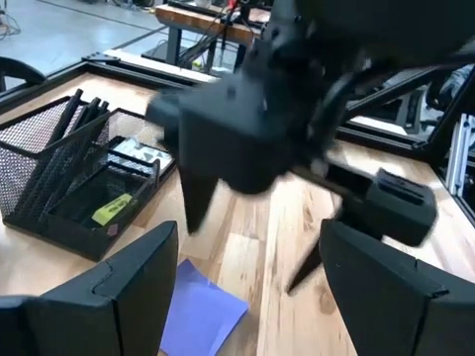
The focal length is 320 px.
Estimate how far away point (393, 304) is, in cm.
6.8
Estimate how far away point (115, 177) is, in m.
0.368
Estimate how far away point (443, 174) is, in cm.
60.6
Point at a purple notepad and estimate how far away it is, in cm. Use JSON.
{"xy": [207, 311], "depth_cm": 28.4}
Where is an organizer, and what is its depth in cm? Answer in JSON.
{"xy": [57, 179], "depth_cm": 29.2}
